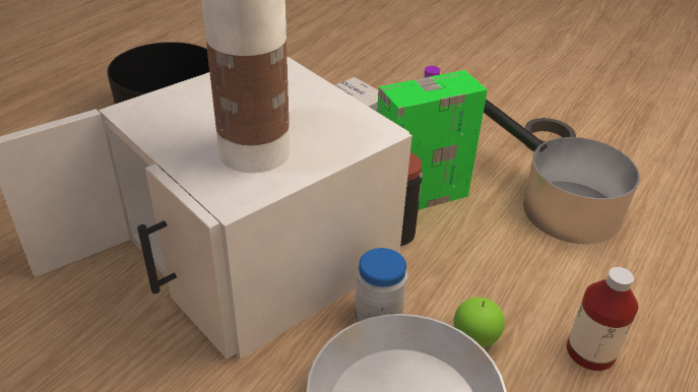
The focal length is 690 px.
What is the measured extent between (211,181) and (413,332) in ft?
1.084

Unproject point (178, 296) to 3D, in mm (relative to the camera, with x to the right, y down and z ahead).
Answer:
(-234, 137, 945)

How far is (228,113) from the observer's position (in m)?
0.785

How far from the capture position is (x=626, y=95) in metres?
1.472

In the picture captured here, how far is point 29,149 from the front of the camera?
0.893 meters

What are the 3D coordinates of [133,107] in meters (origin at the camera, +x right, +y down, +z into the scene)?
(-0.291, -0.120, 0.939)

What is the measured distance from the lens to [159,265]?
101.1 centimetres

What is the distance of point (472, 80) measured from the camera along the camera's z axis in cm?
106.7

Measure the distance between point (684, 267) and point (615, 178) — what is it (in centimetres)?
18.8

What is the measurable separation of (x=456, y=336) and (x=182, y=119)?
1.515 ft

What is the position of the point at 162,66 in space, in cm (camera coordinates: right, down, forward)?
(-36.8, -25.5, 136.8)

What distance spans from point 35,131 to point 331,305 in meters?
0.452

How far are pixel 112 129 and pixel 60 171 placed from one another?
93mm

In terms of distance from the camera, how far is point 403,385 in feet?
2.842

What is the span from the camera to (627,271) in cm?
83.7

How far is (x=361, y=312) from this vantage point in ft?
3.045

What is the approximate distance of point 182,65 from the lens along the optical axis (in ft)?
4.499

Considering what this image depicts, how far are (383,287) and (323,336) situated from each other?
0.116 meters
